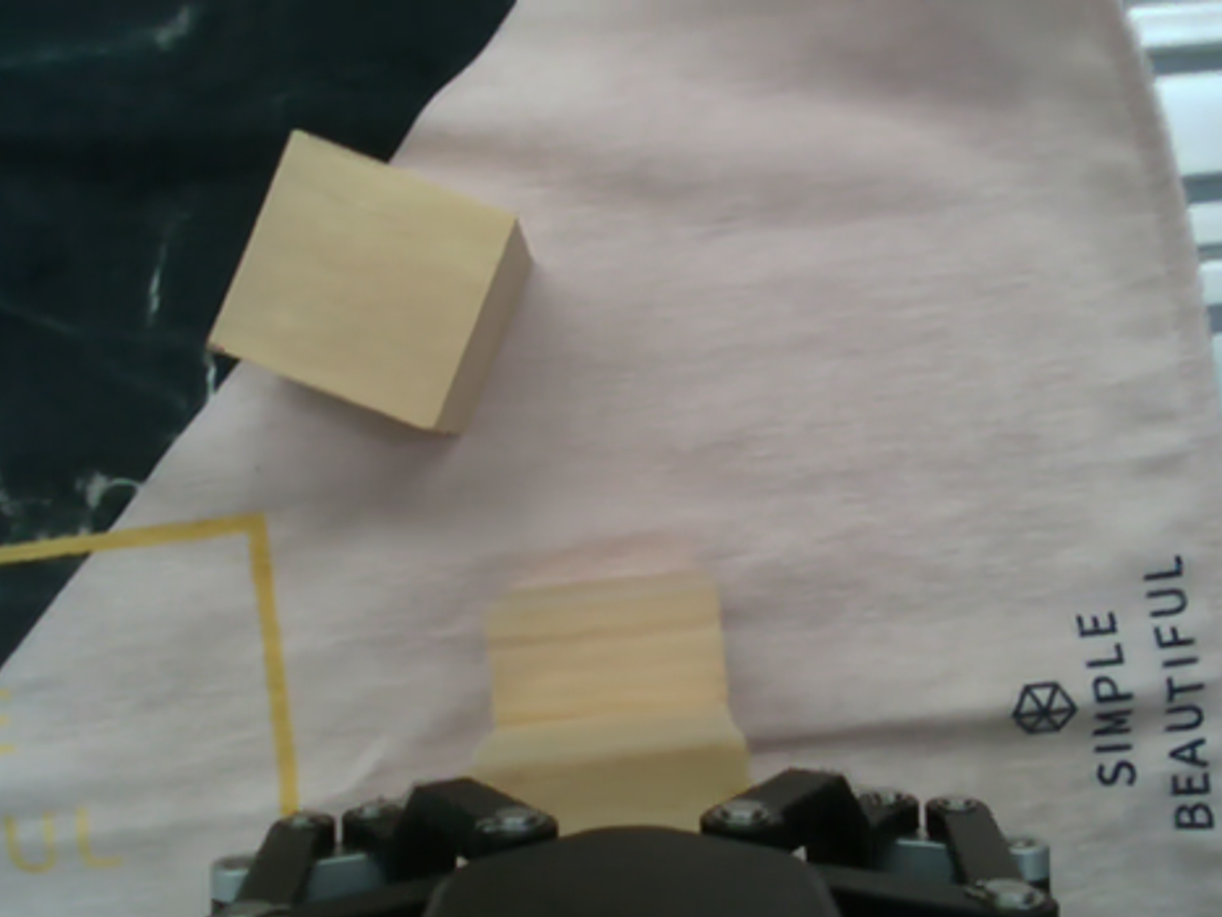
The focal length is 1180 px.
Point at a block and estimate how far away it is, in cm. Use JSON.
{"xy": [372, 299], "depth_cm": 29.8}
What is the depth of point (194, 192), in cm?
35.5
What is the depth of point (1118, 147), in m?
0.35
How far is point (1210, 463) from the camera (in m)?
0.35
